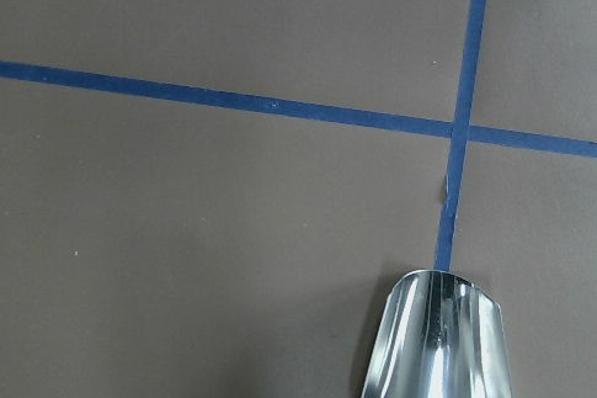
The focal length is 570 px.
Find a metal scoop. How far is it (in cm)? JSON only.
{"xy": [436, 397], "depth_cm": 33.8}
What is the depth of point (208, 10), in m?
0.35
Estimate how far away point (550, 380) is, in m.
0.37
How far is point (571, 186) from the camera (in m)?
0.37
